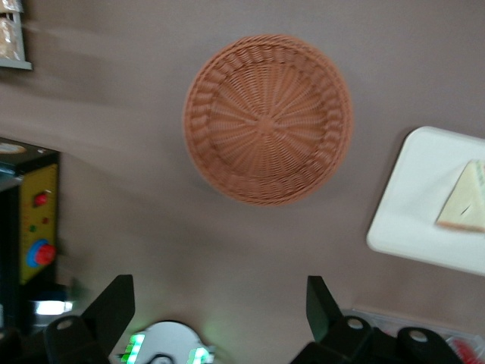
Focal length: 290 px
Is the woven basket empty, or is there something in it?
It's empty.
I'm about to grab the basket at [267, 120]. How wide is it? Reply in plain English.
Just about 0.291 m.
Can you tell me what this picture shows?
A round woven reddish-brown basket sits on a grey-brown surface near a white board holding a pale wedge-shaped item, with a yellow and black control box on the left and dark gripper fingers at the bottom.
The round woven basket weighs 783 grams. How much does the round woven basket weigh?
The round woven basket weighs 783 grams.
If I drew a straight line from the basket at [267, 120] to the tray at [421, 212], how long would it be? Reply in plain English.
approx 0.371 m
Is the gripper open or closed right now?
It's open.
